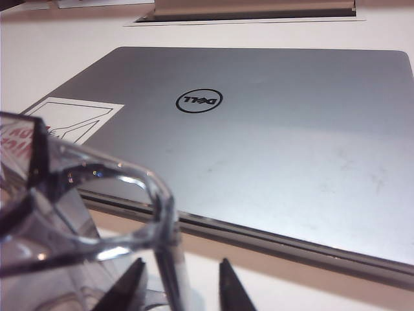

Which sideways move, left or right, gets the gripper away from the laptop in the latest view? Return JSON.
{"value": "left"}

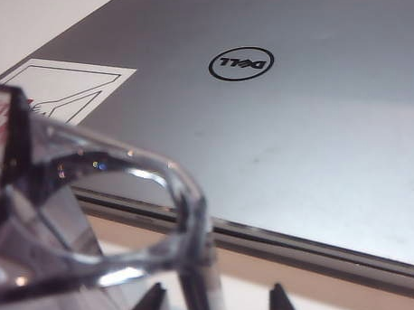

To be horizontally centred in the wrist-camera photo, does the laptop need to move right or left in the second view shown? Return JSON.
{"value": "left"}

